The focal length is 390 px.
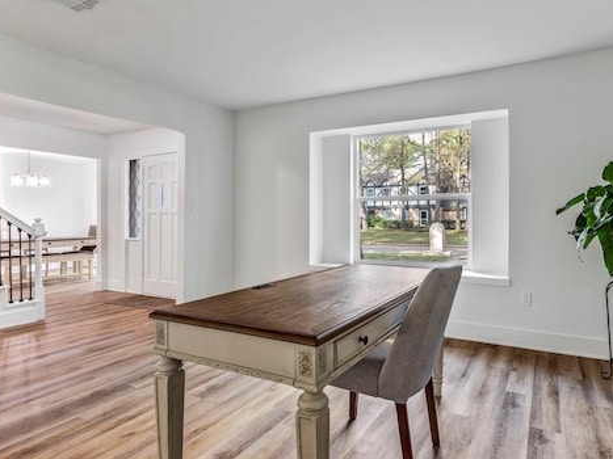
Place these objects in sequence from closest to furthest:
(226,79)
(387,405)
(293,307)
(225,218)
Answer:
(293,307)
(387,405)
(226,79)
(225,218)

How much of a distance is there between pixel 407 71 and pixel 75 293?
226 inches

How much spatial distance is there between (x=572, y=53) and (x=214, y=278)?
13.9 ft

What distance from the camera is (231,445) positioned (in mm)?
2004

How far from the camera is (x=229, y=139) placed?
4.92 meters

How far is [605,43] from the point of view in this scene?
2.63 metres

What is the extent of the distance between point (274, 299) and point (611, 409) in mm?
2071

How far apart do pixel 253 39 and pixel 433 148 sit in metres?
2.03

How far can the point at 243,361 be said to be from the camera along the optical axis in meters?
1.36

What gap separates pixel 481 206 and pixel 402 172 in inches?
35.5

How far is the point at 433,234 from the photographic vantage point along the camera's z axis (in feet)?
12.7

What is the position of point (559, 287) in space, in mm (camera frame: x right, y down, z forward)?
(2059, 475, 2959)

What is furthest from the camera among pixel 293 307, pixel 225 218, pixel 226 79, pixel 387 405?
pixel 225 218

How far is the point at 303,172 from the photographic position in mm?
4410

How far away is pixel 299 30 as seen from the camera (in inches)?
106

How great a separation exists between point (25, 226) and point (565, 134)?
563 cm

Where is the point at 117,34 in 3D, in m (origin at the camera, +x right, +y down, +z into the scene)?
(-1.35, -1.42, 2.91)

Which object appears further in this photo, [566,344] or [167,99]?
[167,99]

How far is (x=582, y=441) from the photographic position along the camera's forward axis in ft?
6.03

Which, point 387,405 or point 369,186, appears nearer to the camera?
point 387,405

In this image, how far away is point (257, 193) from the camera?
4798 mm

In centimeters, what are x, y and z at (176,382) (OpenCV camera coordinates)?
(-48, 57, 154)
